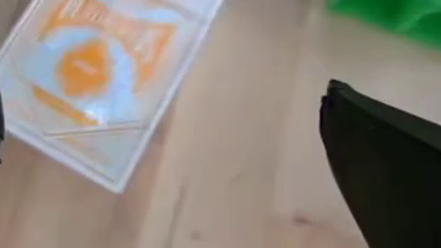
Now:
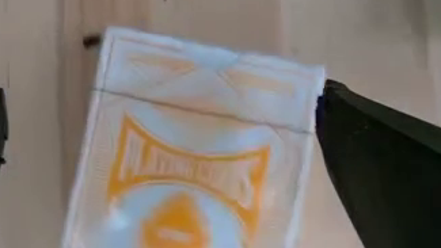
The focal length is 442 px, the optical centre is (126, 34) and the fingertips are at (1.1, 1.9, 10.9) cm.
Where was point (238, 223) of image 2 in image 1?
[135, 71]
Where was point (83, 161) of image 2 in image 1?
out of view
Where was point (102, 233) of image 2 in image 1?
[32, 52]
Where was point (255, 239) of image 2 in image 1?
[145, 85]
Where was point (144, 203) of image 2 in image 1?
[71, 39]
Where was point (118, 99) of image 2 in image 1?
out of view
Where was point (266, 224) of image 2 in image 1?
[156, 77]
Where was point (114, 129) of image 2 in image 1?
out of view
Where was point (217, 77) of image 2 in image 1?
out of view
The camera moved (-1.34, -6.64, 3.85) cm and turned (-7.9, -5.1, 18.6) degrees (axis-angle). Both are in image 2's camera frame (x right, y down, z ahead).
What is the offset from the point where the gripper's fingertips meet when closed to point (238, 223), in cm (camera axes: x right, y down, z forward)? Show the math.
Same point in image 1: (135, 71)
Lens distortion: small
Corrected for the turn = (135, 71) rotated by (7.9, 5.1, -18.6) degrees = (175, 0)
Disparity in y = 0 - 223 = -223 px
Pixels from centre = 0 - 34 = -34 px
Depth = (focal length · move down - pixels from centre · move ahead) / disparity = (442 · (-6.64) - (-34) · 3.85) / (-223) = (-2934.88 - (-130.9)) / (-223) = -2803.98 / (-223) = 12.6 cm
Right of the camera = (x - centre x) · depth / focal length = (238 - 126) · 12.6 / 442 = 3.2 cm
Down from the camera = (y - centre y) · depth / focal length = (223 - 34) · 12.6 / 442 = 5.4 cm
Offset = (right, down, depth) - fingertips = (3.2, 5.4, 12.6) - (1.1, 1.9, 10.9) = (2.1, 3.5, 1.7) cm
Would closing now pinch that exact spot? no
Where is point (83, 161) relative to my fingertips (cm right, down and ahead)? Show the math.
Same point in image 1: out of view, so can't triangulate
Depth by eye ≈ 13.3 cm
Right of the camera = (x - centre x) · depth / focal length = (83 - 126) · 13.3 / 442 = -1.3 cm
Down from the camera = (y - centre y) · depth / focal length = (161 - 34) · 13.3 / 442 = 3.8 cm
Offset = (right, down, depth) - fingertips = (-1.3, 3.8, 13.3) - (1.1, 1.9, 10.9) = (-2.4, 1.9, 2.4) cm
Would closing now pinch that exact spot? no
